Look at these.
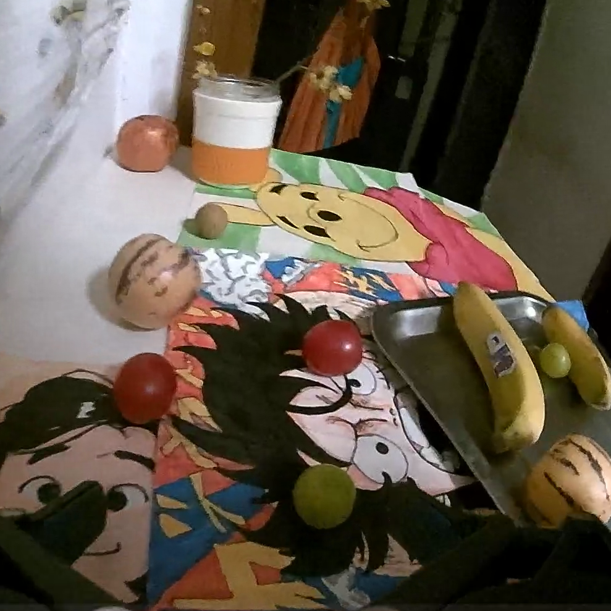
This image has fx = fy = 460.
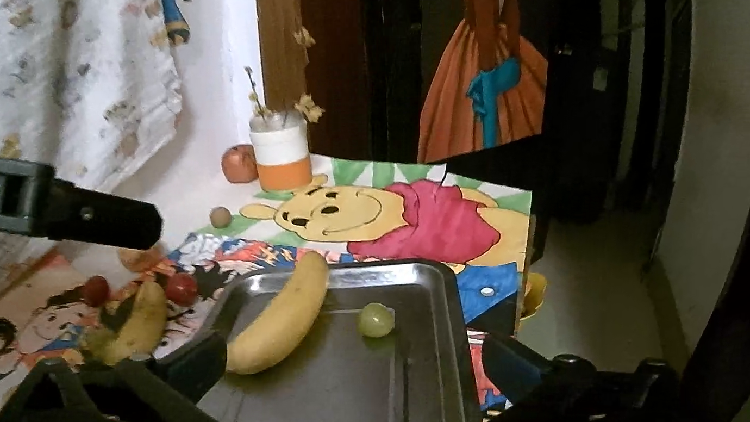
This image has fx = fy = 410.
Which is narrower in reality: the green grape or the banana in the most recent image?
the green grape
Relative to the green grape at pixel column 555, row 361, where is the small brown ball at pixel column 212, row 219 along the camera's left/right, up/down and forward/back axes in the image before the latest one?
left 9.8 inches, up 4.3 inches, forward 2.3 inches
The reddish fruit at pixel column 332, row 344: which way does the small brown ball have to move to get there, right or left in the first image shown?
right
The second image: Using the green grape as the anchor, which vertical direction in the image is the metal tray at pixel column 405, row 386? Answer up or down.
down
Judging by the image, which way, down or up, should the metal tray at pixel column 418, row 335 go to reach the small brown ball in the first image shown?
up
